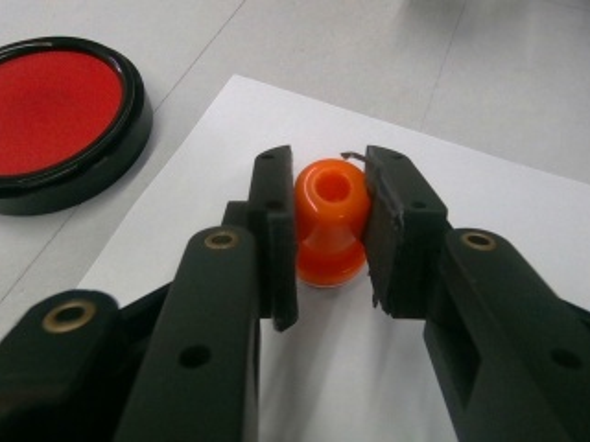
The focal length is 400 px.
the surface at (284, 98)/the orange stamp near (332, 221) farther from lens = the surface at (284, 98)
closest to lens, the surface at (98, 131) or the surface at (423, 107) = the surface at (98, 131)
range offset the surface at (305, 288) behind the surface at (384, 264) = 21 millimeters
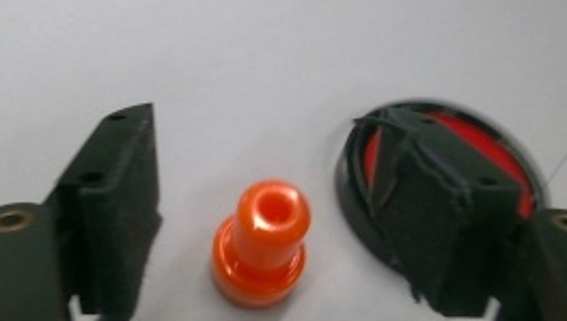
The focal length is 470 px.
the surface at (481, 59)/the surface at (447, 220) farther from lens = the surface at (481, 59)
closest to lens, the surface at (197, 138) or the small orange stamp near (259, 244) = the small orange stamp near (259, 244)
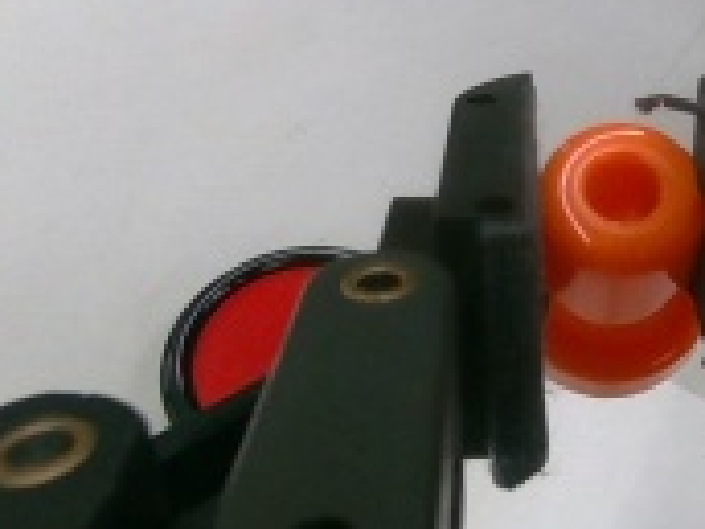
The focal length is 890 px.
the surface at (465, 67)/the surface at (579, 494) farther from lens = the surface at (465, 67)
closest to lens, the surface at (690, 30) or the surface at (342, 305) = the surface at (342, 305)
